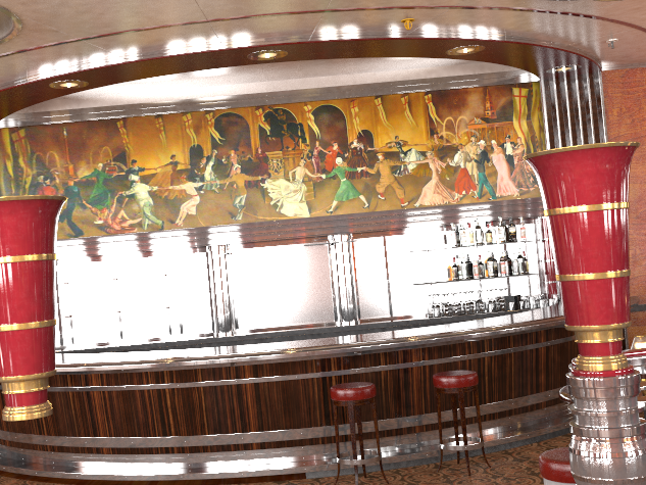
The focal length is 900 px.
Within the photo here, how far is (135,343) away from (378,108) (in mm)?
3836

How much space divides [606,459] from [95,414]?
551 cm

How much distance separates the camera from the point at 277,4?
21.5 ft

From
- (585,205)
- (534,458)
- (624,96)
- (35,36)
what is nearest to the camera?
(585,205)

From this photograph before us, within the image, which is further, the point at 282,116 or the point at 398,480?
the point at 282,116

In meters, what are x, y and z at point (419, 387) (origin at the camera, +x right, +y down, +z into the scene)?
(0.80, 1.20, 7.57)

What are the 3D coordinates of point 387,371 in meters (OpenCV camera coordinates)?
(0.52, 1.05, 7.47)

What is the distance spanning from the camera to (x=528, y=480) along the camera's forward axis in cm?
668

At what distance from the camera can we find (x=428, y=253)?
34.8 feet

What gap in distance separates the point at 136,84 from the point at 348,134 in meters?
2.46

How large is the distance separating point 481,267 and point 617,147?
7.51m

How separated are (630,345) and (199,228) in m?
4.97

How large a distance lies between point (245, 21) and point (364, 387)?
115 inches

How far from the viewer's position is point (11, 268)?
2.98 meters

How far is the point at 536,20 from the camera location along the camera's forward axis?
7.86m

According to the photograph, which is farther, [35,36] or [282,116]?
[282,116]

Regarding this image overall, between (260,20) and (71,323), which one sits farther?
(71,323)

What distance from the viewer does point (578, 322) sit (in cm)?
312

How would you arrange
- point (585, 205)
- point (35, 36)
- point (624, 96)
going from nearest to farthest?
point (585, 205)
point (35, 36)
point (624, 96)

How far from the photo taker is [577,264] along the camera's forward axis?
122 inches

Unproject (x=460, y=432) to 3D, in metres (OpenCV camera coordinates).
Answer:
(1.17, 1.61, 7.77)

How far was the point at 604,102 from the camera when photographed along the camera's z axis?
1028cm

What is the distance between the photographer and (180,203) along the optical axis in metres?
10.3
